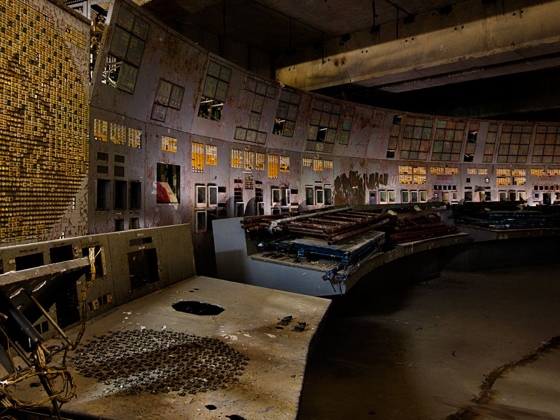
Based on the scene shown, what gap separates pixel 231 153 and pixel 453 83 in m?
6.55

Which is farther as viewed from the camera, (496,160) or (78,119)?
(496,160)

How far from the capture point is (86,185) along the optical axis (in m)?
3.40

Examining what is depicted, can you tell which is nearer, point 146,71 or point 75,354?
point 75,354

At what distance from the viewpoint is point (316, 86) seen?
25.8 ft

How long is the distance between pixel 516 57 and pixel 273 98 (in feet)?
11.8

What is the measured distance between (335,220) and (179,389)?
3.61m

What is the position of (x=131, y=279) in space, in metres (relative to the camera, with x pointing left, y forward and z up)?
(1.05, 2.91, -0.48)

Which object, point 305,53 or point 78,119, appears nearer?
point 78,119

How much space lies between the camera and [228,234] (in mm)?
3954

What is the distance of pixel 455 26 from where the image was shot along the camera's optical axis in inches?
253

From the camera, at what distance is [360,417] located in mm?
2554

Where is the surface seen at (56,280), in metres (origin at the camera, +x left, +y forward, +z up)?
(0.99, 1.80, -0.31)

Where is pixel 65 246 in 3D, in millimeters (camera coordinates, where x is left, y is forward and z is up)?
(1178, 2231, -195)

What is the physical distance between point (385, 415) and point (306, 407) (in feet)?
1.51

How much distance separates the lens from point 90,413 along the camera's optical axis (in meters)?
1.37

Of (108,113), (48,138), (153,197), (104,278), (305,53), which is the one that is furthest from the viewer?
(305,53)

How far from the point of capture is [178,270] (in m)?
3.26

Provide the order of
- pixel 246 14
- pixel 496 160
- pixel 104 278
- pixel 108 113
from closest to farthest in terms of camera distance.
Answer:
pixel 104 278
pixel 108 113
pixel 246 14
pixel 496 160

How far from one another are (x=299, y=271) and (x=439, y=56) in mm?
4737

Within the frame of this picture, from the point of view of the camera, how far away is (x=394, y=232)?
5.80 meters

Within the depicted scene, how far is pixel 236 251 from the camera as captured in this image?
391 cm

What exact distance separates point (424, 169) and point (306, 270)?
6.55 m
